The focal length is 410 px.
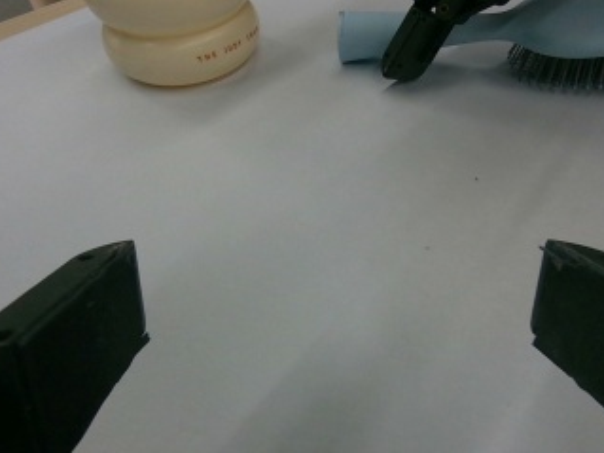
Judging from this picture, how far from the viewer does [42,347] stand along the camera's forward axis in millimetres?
61

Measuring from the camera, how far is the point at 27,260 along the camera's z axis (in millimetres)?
177

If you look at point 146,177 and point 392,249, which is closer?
point 392,249

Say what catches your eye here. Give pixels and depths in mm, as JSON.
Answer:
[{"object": "cream pot", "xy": [173, 35], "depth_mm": 232}]

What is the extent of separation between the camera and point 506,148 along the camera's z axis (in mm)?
215

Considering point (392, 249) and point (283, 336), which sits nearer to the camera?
point (283, 336)

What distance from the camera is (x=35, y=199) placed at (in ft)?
0.659

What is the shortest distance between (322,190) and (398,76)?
0.098m

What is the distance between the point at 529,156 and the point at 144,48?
0.222m

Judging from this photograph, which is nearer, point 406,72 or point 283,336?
point 283,336

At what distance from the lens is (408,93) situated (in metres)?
0.251

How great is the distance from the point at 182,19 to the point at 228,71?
43 millimetres

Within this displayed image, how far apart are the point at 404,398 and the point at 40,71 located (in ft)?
1.016

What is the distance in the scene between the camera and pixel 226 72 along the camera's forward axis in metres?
0.258

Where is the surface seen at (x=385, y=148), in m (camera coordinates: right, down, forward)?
(0.044, -0.041, 0.218)

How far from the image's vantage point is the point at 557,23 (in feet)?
0.727

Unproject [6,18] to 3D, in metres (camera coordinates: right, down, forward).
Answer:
(-0.964, -0.681, 1.327)

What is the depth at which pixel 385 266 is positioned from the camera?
0.170m
